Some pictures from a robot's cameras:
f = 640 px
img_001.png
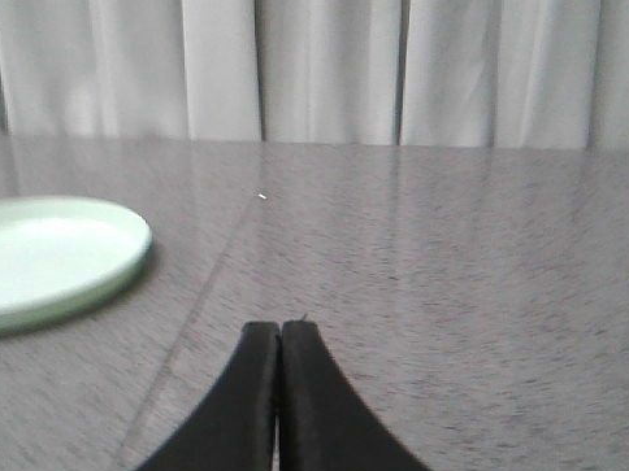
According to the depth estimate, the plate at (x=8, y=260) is 421 mm from the camera.
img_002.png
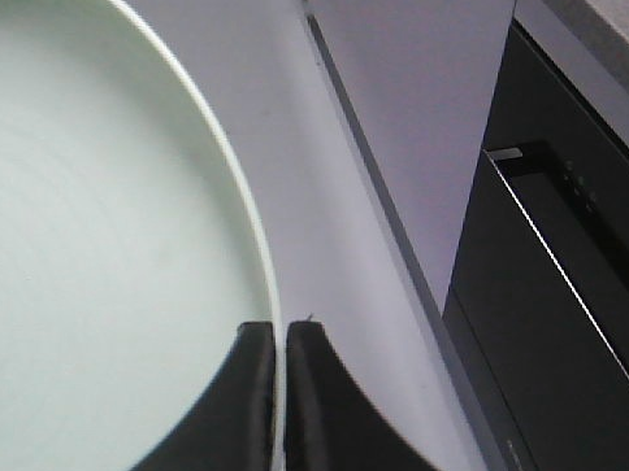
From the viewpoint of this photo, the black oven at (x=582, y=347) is 627 mm away.
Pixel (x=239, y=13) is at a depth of 1987 mm.
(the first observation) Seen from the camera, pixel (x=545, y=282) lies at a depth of 409 mm.
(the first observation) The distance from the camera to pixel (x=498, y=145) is 739 mm.
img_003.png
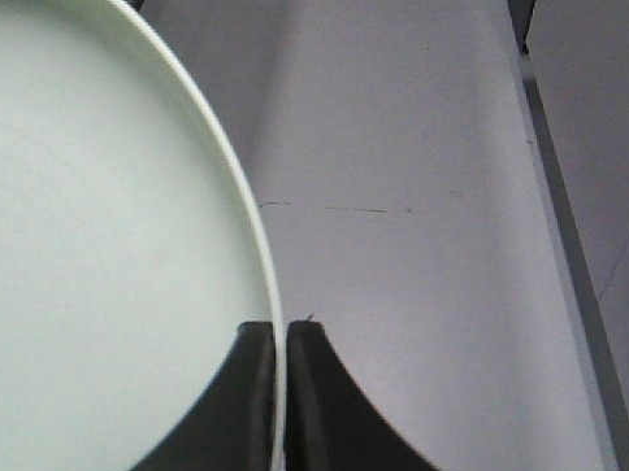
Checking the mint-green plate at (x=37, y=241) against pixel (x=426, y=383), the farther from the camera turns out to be pixel (x=426, y=383).
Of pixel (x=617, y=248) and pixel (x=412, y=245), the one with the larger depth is pixel (x=412, y=245).
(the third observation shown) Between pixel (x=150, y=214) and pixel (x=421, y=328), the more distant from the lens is pixel (x=421, y=328).
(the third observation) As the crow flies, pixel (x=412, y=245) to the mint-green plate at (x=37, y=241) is 1254 mm.
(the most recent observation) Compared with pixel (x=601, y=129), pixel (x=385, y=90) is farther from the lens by 565 mm.
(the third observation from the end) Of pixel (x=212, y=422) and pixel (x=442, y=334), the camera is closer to pixel (x=212, y=422).
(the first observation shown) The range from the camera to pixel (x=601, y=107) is 728 mm.
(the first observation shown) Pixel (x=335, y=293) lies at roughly 388 mm from the camera.
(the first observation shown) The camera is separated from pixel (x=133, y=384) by 297 mm.
